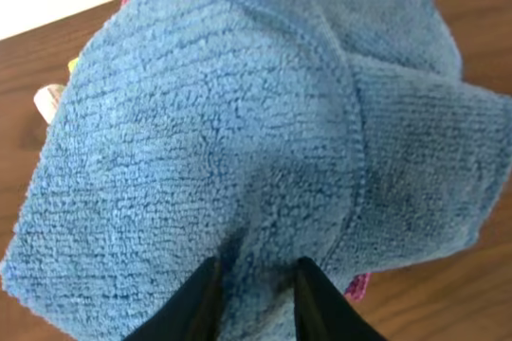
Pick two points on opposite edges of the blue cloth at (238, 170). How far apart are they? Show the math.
Real span ≈ 16.1 cm
Opposite edges: (35, 170), (509, 170)
Span in the image = 509 - 35 = 474 px
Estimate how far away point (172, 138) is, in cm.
10.2
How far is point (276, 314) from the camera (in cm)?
9.3
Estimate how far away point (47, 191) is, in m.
0.116
